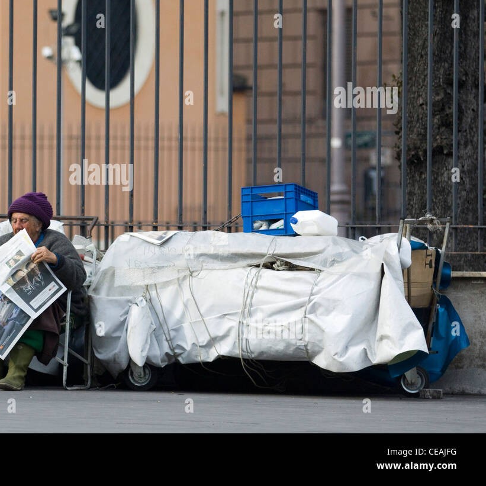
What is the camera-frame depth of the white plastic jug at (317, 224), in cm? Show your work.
Edge pixels: (290, 222), (338, 223)
True size parallel to the image plane: about 34.2 cm
Size in the image = sqrt((338 - 290)^2 + (223 - 222)^2) = 48 px
Focal length: about 2390 px
Distance = focal length * true size / size in the image = 2390 * 34.2 / 48 = 1702.9 cm
